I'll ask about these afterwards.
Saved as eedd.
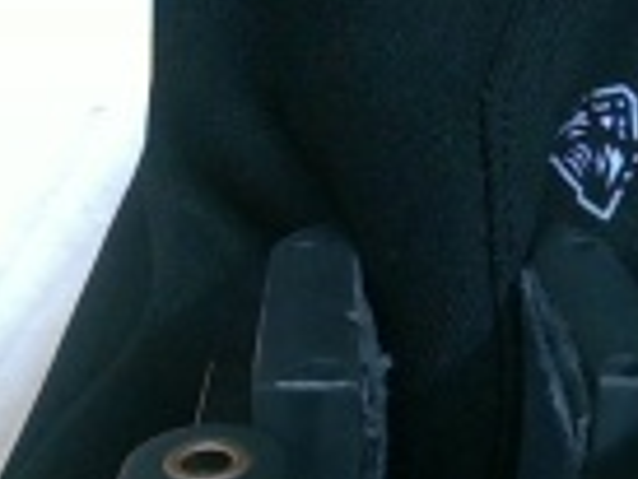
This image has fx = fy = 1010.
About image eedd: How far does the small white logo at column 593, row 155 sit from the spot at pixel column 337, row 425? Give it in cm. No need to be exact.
5 centimetres
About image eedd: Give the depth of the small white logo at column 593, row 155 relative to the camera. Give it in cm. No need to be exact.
11 centimetres
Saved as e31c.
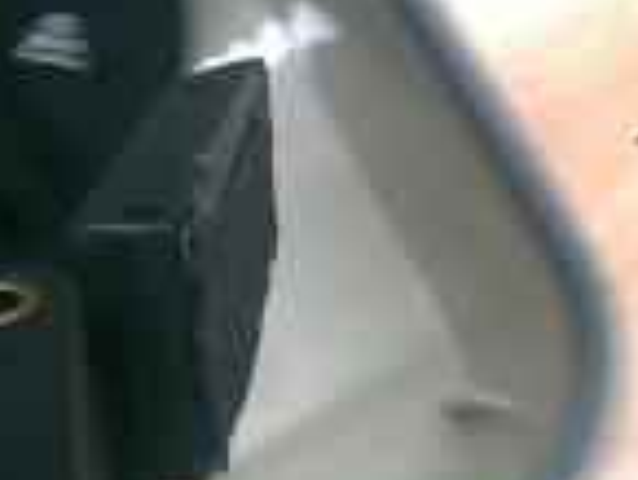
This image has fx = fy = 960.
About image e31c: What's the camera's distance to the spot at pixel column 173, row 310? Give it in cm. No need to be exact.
8 centimetres
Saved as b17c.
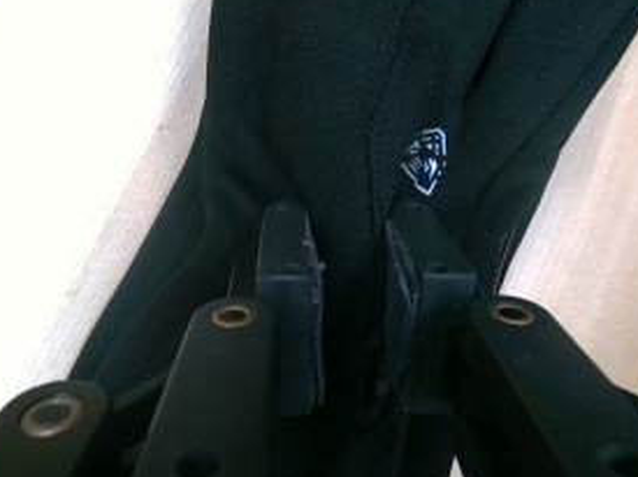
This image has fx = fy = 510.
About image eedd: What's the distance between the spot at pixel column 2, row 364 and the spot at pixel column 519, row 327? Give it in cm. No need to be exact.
16 centimetres
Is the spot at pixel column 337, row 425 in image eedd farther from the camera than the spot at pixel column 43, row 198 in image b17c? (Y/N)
N
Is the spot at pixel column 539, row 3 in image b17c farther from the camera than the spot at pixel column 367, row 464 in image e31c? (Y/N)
N
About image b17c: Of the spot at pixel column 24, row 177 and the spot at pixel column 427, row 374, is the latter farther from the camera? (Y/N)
N
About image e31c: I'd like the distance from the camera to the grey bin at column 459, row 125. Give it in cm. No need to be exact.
18 centimetres
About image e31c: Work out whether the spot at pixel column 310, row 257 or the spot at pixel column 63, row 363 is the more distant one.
the spot at pixel column 310, row 257
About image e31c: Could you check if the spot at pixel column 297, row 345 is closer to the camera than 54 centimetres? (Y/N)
Y
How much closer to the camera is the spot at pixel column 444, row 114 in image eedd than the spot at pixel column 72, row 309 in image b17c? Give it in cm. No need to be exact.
3 centimetres
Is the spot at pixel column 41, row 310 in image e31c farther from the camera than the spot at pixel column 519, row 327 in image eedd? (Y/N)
N
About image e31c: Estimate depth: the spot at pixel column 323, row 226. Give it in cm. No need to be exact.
25 centimetres
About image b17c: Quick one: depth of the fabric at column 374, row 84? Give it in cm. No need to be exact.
9 centimetres
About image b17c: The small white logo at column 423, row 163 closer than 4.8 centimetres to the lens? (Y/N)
N
